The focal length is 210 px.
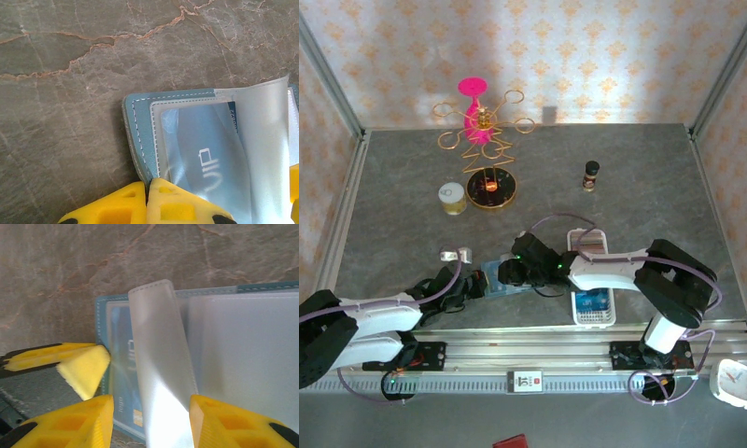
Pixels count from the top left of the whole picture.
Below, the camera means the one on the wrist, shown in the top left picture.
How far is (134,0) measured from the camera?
0.111 meters

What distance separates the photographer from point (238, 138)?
4.81 inches

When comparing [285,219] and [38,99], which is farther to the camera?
[285,219]

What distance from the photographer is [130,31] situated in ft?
0.350

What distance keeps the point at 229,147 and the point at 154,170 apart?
0.157 feet

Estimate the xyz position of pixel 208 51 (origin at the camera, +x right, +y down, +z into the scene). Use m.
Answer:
(0.037, -0.038, 0.135)

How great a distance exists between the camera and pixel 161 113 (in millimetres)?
101

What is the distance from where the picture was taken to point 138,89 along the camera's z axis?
10.3cm

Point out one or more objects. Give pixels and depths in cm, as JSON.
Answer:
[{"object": "card holder", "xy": [140, 124], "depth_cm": 9.5}]

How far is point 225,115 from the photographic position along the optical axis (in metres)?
0.120

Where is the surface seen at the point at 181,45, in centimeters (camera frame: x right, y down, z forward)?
(1.8, -3.8, 12.3)

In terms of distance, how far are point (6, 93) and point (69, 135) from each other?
0.026 metres

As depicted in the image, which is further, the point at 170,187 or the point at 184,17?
the point at 184,17

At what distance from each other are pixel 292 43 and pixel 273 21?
0.106 feet

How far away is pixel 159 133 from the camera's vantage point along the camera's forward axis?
0.099 m

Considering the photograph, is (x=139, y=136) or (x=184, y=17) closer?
(x=139, y=136)

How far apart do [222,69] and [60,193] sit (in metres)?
0.117

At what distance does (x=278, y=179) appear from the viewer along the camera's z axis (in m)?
0.115
